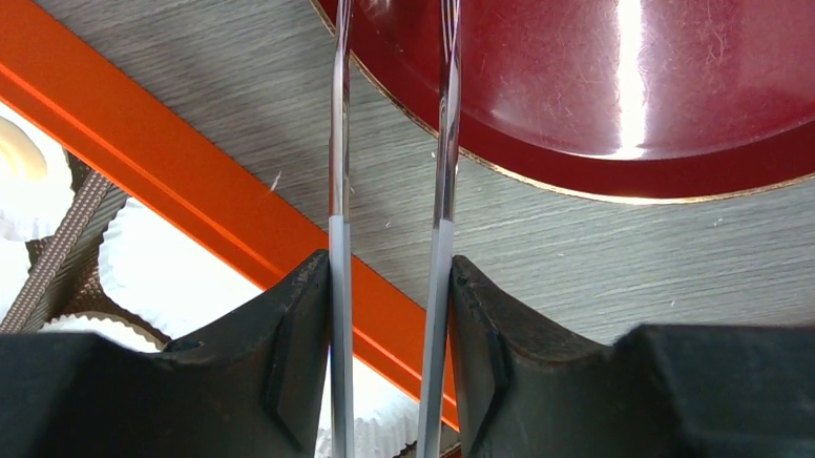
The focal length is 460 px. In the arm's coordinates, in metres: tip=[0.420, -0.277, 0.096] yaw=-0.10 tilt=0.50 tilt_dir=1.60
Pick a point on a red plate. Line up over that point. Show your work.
Red plate: pixel (653, 61)
Going straight down, the gripper lands at: (401, 188)
Offset right in the picture ≈ 0.102 m
Offset up in the picture ≈ 0.061 m
Picture right, in the arm's axes = (cos(yaw), sin(yaw)) = (cos(-0.10), sin(-0.10)) = (0.995, -0.100)
Picture up, in the arm's axes = (-sin(yaw), cos(yaw)) = (0.100, 0.995)
Move = offset right × picture right + offset up × picture up = 0.102 × (0.995, -0.100) + 0.061 × (0.100, 0.995) = (0.108, 0.050) m
Target = tip + move = (0.420, -0.277) + (0.108, 0.050) = (0.528, -0.227) m
Distance to move = √(0.108² + 0.050²) = 0.119 m
Already lined up (within 0.02 m)? 0.119 ≥ 0.02, so no
